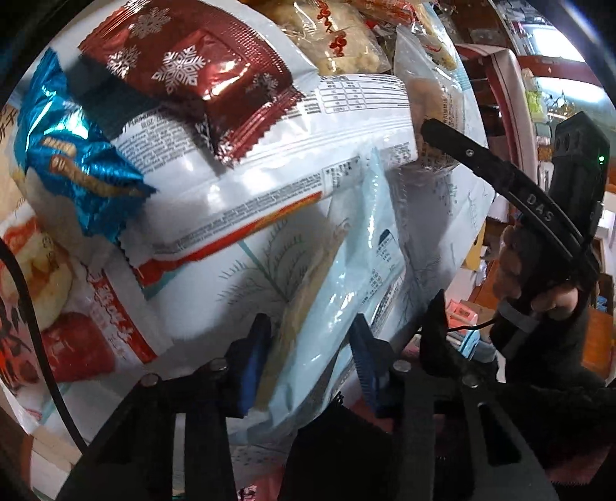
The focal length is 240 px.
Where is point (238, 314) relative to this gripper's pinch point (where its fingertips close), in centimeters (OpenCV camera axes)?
(-4.5, 0.1, 2.0)

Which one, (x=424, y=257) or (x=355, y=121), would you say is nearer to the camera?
(x=355, y=121)

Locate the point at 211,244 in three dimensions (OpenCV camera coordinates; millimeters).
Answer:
(-40, -7, 94)

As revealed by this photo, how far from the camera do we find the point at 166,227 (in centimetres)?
8.4

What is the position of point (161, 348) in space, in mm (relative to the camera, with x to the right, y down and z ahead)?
(-94, 57, 126)

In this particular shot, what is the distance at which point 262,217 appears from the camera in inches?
3.95

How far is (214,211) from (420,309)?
0.893 ft

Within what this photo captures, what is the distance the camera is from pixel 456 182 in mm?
260

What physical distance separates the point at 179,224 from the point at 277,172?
46mm

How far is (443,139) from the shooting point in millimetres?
124

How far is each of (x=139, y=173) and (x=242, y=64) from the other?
55mm

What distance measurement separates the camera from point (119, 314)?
0.107 m

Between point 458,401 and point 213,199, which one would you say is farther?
point 213,199

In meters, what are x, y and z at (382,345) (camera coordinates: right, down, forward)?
(0.032, 0.036, 0.094)

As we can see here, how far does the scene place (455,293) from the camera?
1897 mm

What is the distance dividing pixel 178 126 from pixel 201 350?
134mm

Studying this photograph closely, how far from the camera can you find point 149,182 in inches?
2.85

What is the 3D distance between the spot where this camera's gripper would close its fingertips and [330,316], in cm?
3.7

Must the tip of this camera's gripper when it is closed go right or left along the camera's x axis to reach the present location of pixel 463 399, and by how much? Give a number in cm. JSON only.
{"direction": "right", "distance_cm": 5.2}

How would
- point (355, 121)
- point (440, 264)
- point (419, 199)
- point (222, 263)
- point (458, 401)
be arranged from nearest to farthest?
point (458, 401) < point (355, 121) < point (222, 263) < point (419, 199) < point (440, 264)

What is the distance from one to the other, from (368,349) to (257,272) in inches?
3.44

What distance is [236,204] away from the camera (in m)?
0.093

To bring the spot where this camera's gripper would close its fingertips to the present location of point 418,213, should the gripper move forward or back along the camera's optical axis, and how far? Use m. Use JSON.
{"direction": "forward", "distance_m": 0.095}

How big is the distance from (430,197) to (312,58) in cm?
19.3

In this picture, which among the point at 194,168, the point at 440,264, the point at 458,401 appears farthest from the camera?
the point at 440,264

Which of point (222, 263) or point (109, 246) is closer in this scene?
point (109, 246)

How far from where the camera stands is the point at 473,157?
4.16 inches
